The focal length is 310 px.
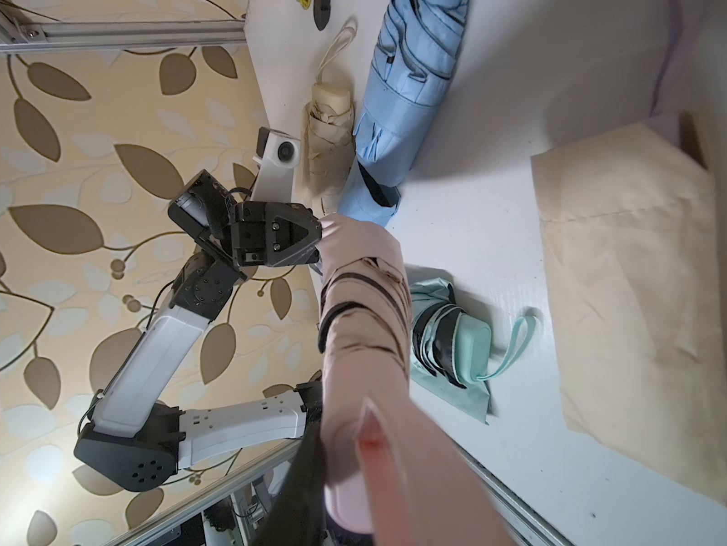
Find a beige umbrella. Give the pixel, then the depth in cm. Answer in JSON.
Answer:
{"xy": [330, 137], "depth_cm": 36.3}

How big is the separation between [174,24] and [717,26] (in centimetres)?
87.6

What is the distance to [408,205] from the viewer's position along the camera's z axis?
322 millimetres

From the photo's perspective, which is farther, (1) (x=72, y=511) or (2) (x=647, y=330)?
(1) (x=72, y=511)

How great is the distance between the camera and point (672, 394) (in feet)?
0.465

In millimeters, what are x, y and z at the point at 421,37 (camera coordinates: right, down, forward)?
(40, -150, 207)

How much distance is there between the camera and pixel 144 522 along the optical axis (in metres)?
0.786

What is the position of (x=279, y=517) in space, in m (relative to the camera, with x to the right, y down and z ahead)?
(-0.017, 0.047, 0.063)

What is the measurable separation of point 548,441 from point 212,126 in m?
0.843

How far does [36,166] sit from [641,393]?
0.947m

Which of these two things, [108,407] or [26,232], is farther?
[26,232]

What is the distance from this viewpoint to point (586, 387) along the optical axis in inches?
6.86

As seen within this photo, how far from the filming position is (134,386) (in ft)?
1.270

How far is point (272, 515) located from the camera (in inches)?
2.52

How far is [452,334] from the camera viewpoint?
27.3 centimetres

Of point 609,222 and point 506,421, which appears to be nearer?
point 609,222

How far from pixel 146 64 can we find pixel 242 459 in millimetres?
964

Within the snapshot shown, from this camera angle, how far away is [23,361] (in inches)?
24.85
